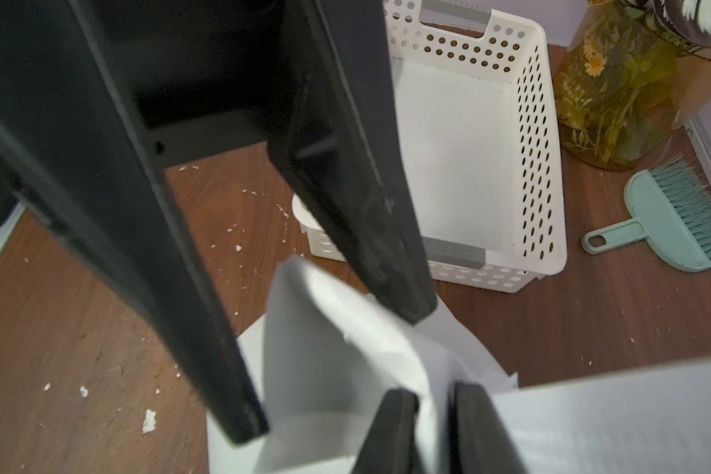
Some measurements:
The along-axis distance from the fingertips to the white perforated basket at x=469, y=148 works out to 0.37 m.
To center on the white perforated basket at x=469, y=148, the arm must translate right.
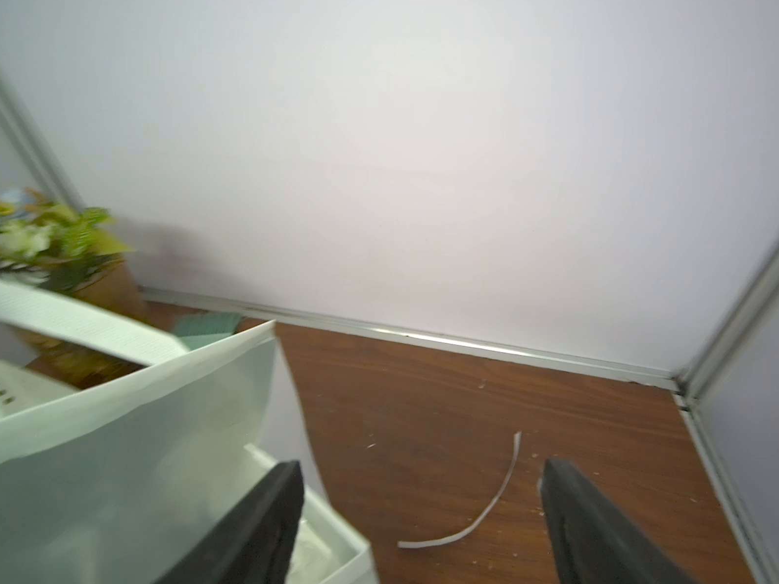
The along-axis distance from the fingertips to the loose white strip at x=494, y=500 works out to 0.20 m.
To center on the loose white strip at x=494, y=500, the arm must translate right.
